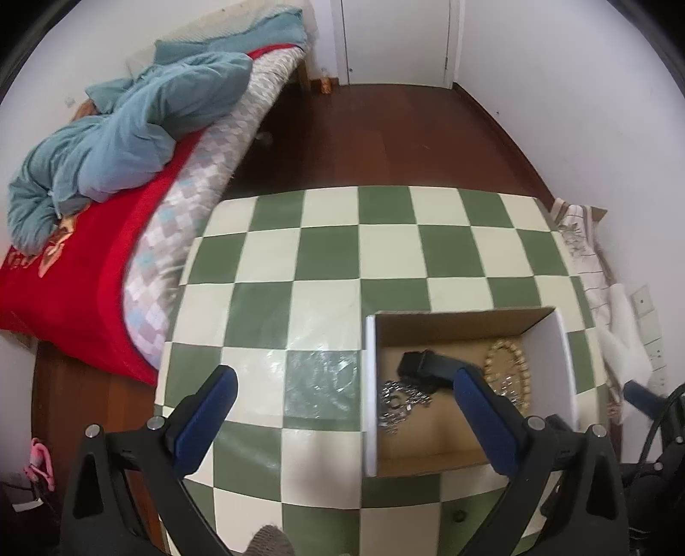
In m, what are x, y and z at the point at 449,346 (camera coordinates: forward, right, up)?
(0.247, 0.106, -0.057)

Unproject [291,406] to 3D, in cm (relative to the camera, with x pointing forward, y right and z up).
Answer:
(23.3, -5.2, -11.3)

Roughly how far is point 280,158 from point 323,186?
0.345m

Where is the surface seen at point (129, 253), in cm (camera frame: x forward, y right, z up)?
(29.6, -32.6, 5.6)

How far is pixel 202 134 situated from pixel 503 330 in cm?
69.3

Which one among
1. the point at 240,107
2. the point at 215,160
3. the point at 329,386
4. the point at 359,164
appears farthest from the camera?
the point at 359,164

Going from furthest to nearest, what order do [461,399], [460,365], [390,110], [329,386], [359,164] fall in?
[390,110] → [359,164] → [329,386] → [460,365] → [461,399]

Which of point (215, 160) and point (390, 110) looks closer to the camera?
point (215, 160)

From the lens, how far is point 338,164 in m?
1.101

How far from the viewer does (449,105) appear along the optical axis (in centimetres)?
142.4

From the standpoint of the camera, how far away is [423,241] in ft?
1.022

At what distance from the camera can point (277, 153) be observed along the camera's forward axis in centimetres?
119.0

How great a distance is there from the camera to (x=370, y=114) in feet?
4.418

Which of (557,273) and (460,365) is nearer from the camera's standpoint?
(460,365)

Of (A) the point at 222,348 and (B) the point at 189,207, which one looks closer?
(A) the point at 222,348

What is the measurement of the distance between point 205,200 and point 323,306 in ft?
1.079

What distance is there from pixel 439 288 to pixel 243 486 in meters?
0.299

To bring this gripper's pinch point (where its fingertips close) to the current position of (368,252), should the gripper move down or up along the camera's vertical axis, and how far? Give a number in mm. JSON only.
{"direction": "up", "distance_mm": 80}

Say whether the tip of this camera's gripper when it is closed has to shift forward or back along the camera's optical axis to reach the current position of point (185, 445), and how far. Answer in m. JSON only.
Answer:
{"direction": "back", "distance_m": 0.072}

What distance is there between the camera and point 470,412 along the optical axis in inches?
3.47

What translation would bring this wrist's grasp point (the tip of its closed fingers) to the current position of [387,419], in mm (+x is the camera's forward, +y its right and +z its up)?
(88, 39, -84)

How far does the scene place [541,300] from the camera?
26.3 centimetres

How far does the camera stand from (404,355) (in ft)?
0.745

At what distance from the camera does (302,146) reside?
47.27 inches

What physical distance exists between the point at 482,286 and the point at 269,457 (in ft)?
0.969

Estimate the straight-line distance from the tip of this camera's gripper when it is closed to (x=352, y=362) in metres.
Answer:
0.125

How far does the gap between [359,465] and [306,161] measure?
1.228m
